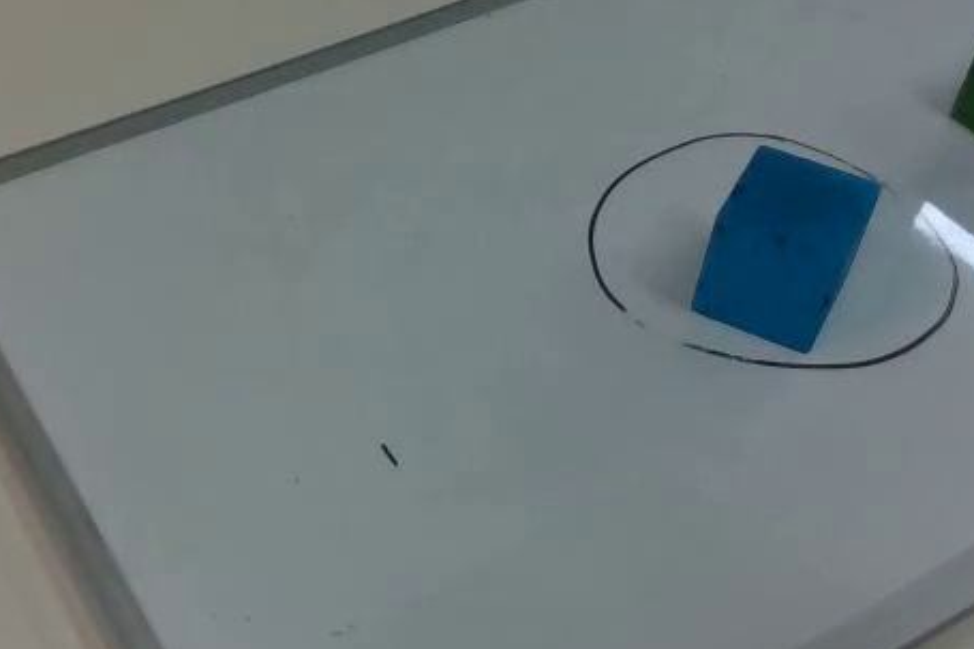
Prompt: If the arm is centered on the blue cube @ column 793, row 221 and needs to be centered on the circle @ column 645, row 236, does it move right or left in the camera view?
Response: Left

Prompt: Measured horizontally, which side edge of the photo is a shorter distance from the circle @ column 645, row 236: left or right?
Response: Right

